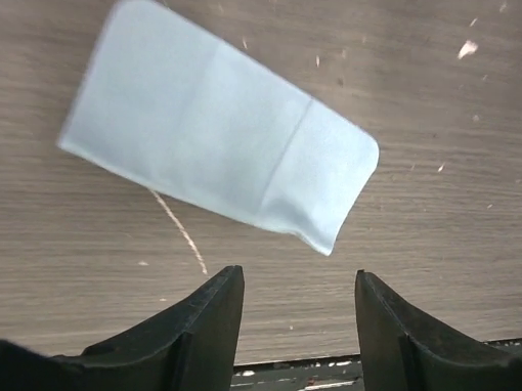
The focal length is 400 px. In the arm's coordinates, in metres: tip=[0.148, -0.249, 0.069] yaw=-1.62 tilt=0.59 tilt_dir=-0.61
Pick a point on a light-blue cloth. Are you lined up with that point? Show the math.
Light-blue cloth: at (176, 113)
Going straight down, the gripper lands at: (257, 221)
Gap right in the picture ≈ -0.034 m
Gap up in the picture ≈ 0.054 m
Picture right, in the arm's axes = (cos(yaw), sin(yaw)) = (cos(-1.62), sin(-1.62)) = (-0.049, -0.999)
Picture up, in the arm's axes = (-sin(yaw), cos(yaw)) = (0.999, -0.049)
Move = gap right · picture right + gap up · picture up = -0.034 · (-0.049, -0.999) + 0.054 · (0.999, -0.049) = (0.056, 0.031) m
New position = tip + move = (0.148, -0.249) + (0.056, 0.031) = (0.204, -0.218) m
Length of the move = √(0.056² + 0.031²) = 0.064 m
Lined up (within 0.02 m)? 0.064 ≥ 0.02, so no
